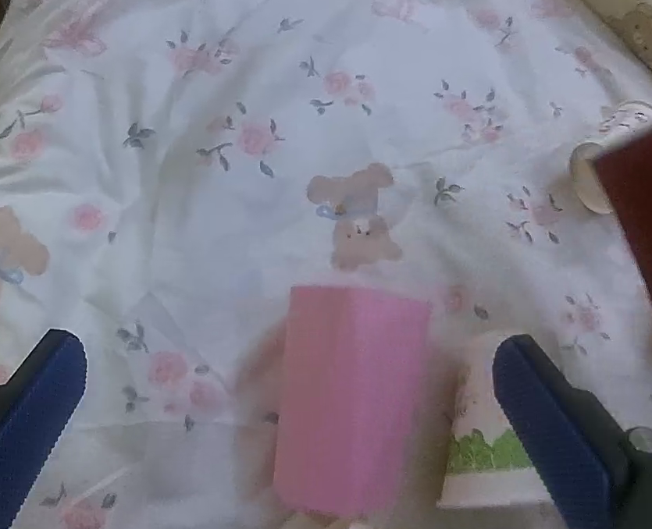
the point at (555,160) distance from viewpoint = 31.5 cm
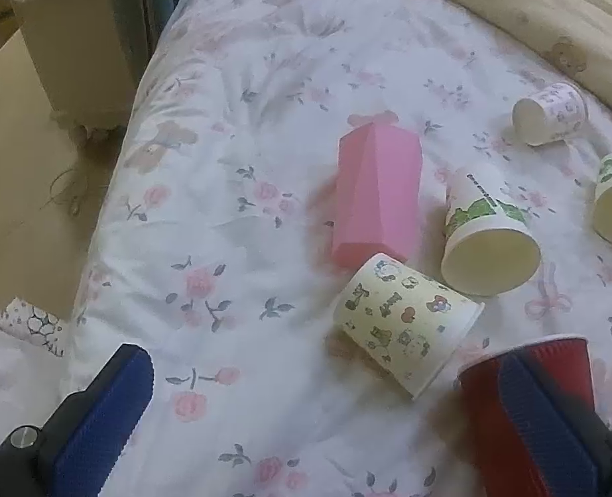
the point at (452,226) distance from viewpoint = 27.0 cm
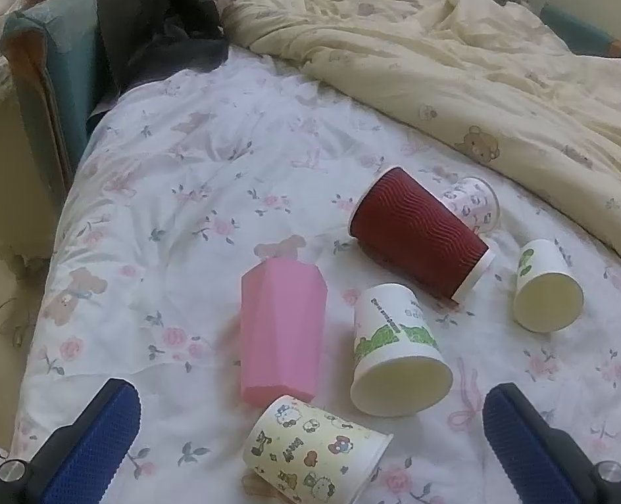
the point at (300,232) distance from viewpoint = 41.4 cm
